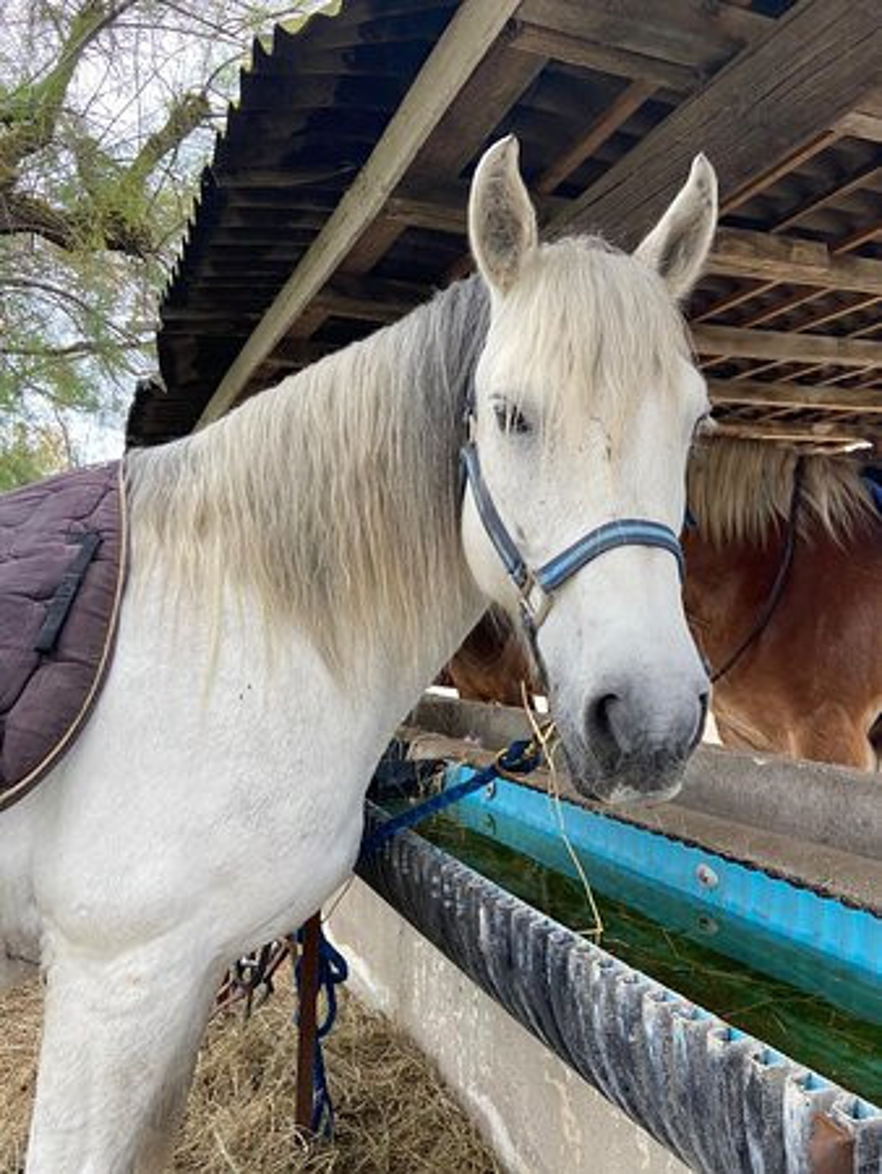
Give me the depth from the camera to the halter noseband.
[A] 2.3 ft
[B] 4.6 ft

B

